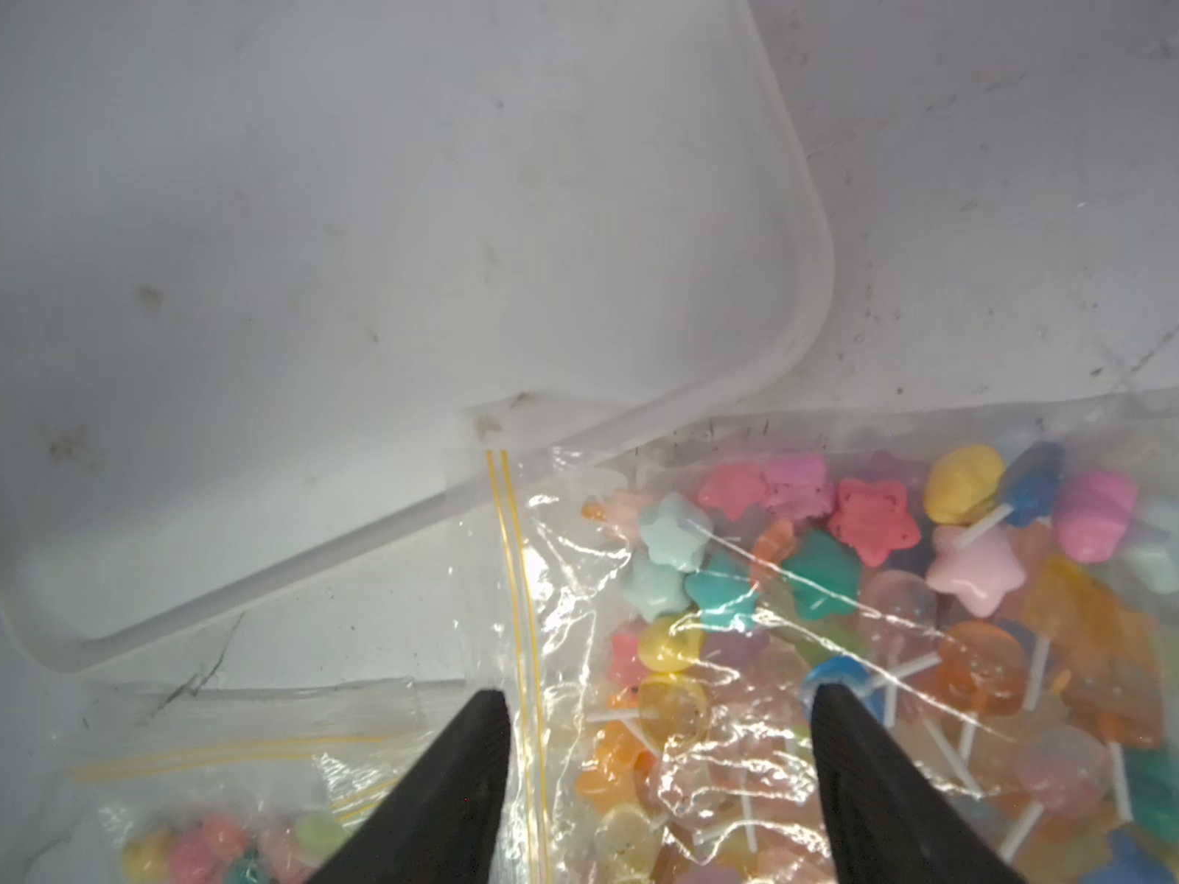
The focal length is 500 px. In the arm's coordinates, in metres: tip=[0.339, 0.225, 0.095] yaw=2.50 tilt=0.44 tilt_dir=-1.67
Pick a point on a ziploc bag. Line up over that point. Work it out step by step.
Ziploc bag: pixel (961, 563)
Spot straight below the gripper: (708, 583)
Error right in the picture: about 0.073 m
Error up in the picture: about 0.013 m
Picture right, in the arm's axes = (cos(yaw), sin(yaw)) = (cos(2.50), sin(2.50)) = (-0.801, 0.598)
Picture up, in the arm's axes = (-sin(yaw), cos(yaw)) = (-0.598, -0.801)
Move = error right * picture right + error up * picture up = 0.073 * (-0.801, 0.598) + 0.013 * (-0.598, -0.801) = (-0.066, 0.033) m
Target = tip + move = (0.339, 0.225) + (-0.066, 0.033) = (0.273, 0.258) m
Length of the move = sqrt((-0.066)^2 + 0.033^2) = 0.074 m
Lined up already (within 0.02 m)? 0.074 >= 0.02, so no
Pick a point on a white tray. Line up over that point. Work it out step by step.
White tray: pixel (313, 225)
Spot straight below the gripper: (708, 583)
Error right in the picture: about -0.146 m
Error up in the picture: about 0.112 m
Picture right, in the arm's axes = (cos(yaw), sin(yaw)) = (cos(2.50), sin(2.50)) = (-0.801, 0.598)
Picture up, in the arm's axes = (-sin(yaw), cos(yaw)) = (-0.598, -0.801)
Move = error right * picture right + error up * picture up = -0.146 * (-0.801, 0.598) + 0.112 * (-0.598, -0.801) = (0.050, -0.177) m
Target = tip + move = (0.339, 0.225) + (0.050, -0.177) = (0.389, 0.048) m
Length of the move = sqrt(0.050^2 + (-0.177)^2) = 0.184 m
Lined up already (within 0.02 m)? 0.184 >= 0.02, so no
